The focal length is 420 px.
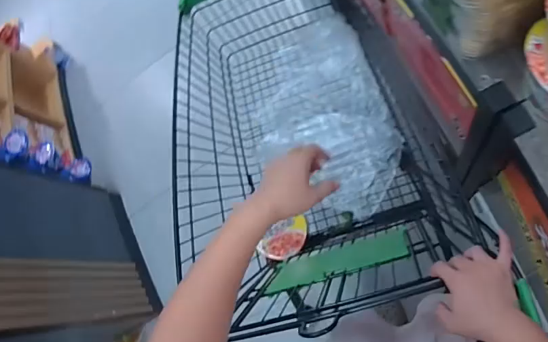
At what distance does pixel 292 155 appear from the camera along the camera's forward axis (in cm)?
51.8

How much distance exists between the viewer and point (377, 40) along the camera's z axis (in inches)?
38.89

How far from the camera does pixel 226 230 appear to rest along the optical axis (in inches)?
17.49

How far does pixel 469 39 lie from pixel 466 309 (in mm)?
355

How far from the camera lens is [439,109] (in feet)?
2.891

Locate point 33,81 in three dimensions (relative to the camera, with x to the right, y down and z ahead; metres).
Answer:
(-1.346, -0.535, 2.018)

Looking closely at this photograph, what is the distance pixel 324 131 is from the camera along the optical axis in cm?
104.2

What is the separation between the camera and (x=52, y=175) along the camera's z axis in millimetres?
1553

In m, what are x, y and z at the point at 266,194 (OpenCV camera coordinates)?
(-0.009, 0.027, 0.477)

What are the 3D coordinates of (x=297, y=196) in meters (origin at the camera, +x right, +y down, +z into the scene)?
(0.028, 0.030, 0.490)

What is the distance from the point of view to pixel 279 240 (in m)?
0.944

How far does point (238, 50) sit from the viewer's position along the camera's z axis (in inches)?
43.66

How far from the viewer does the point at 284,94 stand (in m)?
1.078
